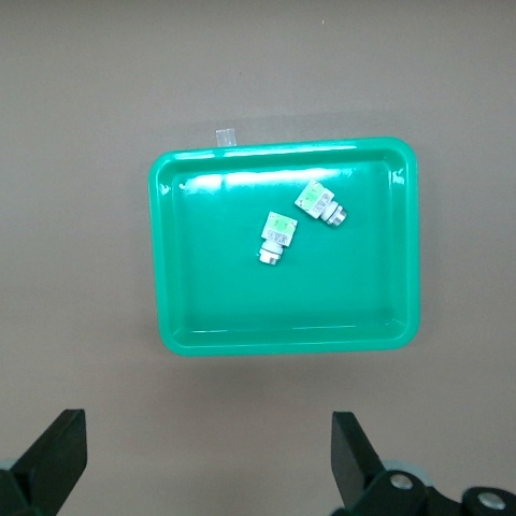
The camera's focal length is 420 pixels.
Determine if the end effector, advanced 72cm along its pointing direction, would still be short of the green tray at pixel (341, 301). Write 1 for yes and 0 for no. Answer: 0
